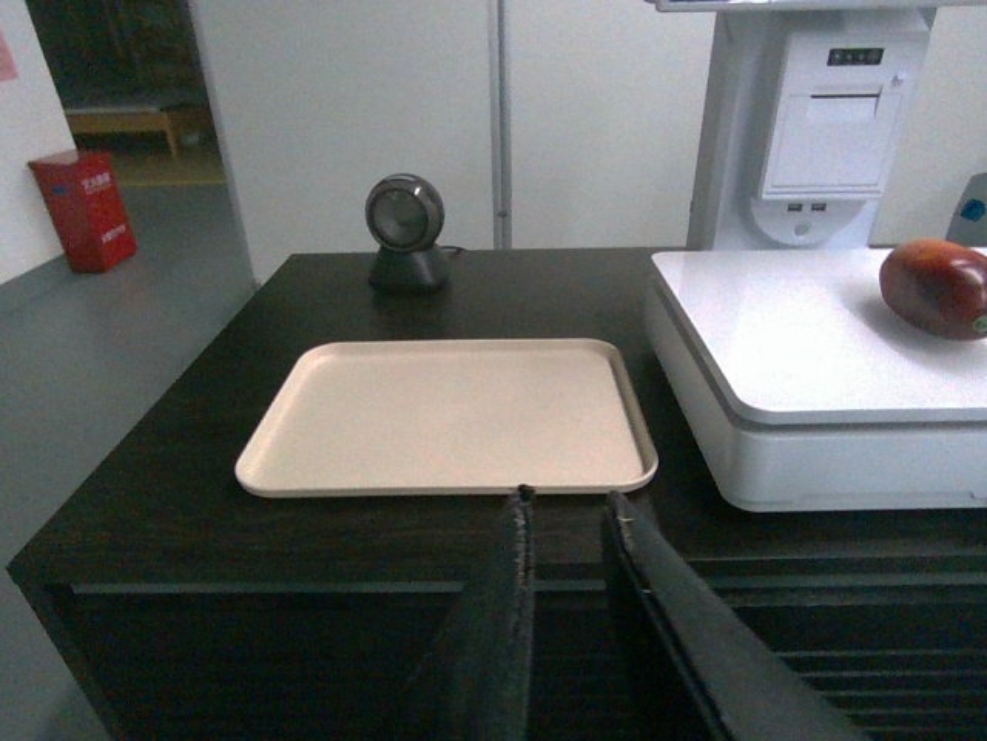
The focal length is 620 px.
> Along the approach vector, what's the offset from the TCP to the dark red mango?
I'd say 29.8 cm.
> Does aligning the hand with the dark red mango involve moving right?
Yes
